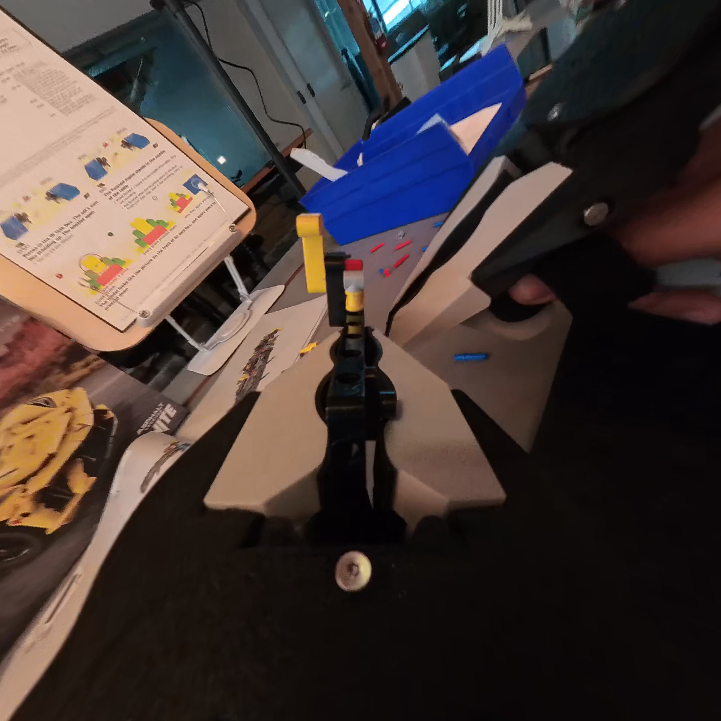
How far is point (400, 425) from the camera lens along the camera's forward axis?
8.3cm

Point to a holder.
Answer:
(192, 150)

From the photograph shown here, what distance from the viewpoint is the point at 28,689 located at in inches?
10.62

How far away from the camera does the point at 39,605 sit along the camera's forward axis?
13.61 inches

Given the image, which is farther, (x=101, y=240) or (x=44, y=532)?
(x=101, y=240)

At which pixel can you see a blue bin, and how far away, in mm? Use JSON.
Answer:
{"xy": [409, 168], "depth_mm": 372}

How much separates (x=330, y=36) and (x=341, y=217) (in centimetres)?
615.1

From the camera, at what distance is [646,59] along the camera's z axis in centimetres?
7.7

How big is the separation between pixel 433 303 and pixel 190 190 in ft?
1.76

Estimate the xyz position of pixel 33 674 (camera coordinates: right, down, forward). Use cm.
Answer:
(-30.2, 29.0, 27.9)

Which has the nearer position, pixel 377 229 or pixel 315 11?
pixel 377 229

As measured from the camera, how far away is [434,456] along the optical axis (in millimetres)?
74

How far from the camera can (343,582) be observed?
4.9 cm

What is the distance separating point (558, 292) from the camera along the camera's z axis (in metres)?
0.10

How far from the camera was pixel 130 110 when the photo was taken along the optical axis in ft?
1.55

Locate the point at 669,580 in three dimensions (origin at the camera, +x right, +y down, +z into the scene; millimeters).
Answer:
(100, 71, 97)

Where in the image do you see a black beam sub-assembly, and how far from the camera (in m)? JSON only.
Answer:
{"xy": [347, 394], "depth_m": 0.080}

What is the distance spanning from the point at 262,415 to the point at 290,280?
1.848 ft

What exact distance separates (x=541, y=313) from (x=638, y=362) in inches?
2.33

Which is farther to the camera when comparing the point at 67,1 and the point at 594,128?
the point at 67,1
